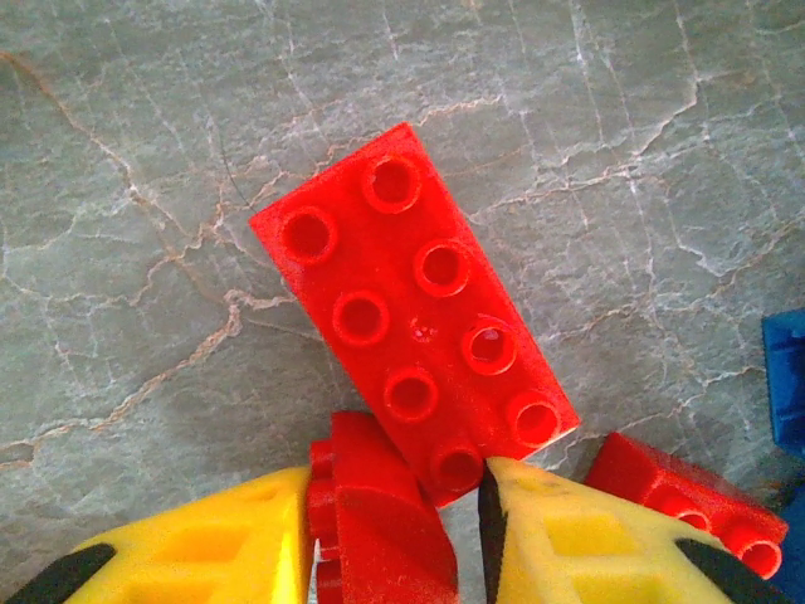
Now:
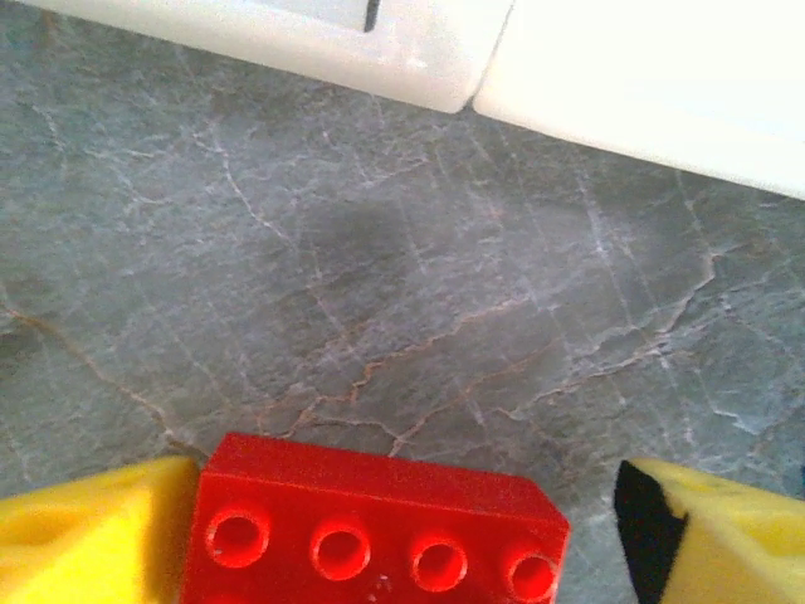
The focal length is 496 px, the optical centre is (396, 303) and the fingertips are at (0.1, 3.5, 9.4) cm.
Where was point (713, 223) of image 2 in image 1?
[703, 45]
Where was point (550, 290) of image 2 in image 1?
[523, 93]
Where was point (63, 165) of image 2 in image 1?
out of view
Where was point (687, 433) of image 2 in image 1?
[648, 264]
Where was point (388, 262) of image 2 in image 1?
[361, 42]
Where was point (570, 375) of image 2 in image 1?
[534, 186]
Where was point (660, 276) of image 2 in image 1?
[639, 94]
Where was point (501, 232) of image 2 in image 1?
[478, 25]
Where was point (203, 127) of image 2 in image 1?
out of view
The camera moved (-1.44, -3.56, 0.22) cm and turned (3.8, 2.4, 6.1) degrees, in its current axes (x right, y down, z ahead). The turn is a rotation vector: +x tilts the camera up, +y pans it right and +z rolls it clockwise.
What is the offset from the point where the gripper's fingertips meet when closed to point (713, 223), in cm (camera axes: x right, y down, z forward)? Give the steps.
Same point in image 1: (703, 45)
Lens distortion: small
Corrected for the turn = (703, 45) rotated by (-3.8, -2.4, -6.1) degrees = (640, 63)
Disparity in y = 63 - 223 = -160 px
Pixels from centre = 63 - 303 = -240 px
Depth = (focal length * move down - pixels from centre * move ahead) / disparity = (496 * (-3.56) - (-240) * 0.22) / (-160) = (-1765.76 - (-52.8)) / (-160) = -1712.96 / (-160) = 10.7 cm
Right of the camera = (x - centre x) * depth / focal length = (713 - 396) * 10.7 / 496 = 6.8 cm
Down from the camera = (y - centre y) * depth / focal length = (223 - 303) * 10.7 / 496 = -1.7 cm
Offset = (right, down, depth) - fingertips = (6.8, -1.7, 10.7) - (0.1, 3.5, 9.4) = (6.7, -5.2, 1.3) cm
Between the fingers? no
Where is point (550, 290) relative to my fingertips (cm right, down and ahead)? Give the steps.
Same point in image 1: (523, 93)
Lens distortion: small
Corrected for the turn = (523, 93) rotated by (-3.8, -2.4, -6.1) degrees = (478, 122)
Disparity in y = 122 - 290 = -168 px
Pixels from centre = 122 - 303 = -181 px
Depth = (focal length * move down - pixels from centre * move ahead) / disparity = (496 * (-3.56) - (-181) * 0.22) / (-168) = (-1765.76 - (-39.82)) / (-168) = -1725.94 / (-168) = 10.3 cm
Right of the camera = (x - centre x) * depth / focal length = (550 - 396) * 10.3 / 496 = 3.2 cm
Down from the camera = (y - centre y) * depth / focal length = (290 - 303) * 10.3 / 496 = -0.3 cm
Offset = (right, down, depth) - fingertips = (3.2, -0.3, 10.3) - (0.1, 3.5, 9.4) = (3.1, -3.8, 0.9) cm
Between the fingers? no
